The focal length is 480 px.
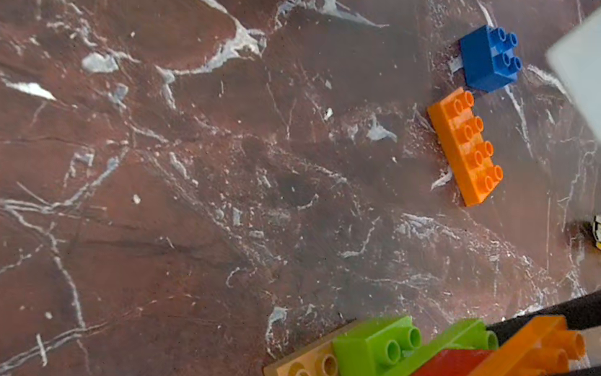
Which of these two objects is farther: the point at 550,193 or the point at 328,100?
the point at 550,193

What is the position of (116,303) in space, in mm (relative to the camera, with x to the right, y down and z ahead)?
(-63, 37, 156)

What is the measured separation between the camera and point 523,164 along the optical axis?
0.398m

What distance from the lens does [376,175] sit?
0.892ft

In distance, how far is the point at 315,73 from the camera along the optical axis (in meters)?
0.256

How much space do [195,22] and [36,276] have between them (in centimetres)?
12.0

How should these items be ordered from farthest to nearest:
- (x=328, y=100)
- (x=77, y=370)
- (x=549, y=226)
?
(x=549, y=226)
(x=328, y=100)
(x=77, y=370)

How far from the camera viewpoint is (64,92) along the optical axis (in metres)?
0.162

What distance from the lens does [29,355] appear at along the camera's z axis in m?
0.133

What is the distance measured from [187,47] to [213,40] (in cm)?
1.5

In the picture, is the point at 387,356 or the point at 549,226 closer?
the point at 387,356

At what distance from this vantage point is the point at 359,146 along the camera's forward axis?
26.7 cm

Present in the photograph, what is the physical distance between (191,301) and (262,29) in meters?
0.126

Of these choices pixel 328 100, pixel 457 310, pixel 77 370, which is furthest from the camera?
pixel 457 310

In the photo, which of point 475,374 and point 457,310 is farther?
point 457,310

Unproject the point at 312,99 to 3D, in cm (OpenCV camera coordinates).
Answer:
(0.4, -3.9, 25.0)

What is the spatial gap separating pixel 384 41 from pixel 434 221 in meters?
0.103

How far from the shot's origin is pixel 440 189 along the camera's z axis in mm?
312

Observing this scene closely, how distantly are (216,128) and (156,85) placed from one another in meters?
0.029

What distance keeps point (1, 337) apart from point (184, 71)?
0.385 feet

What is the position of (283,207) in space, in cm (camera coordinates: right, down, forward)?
(-0.9, 0.9, 22.0)

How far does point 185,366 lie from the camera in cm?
16.7

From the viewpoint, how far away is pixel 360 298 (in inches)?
9.46
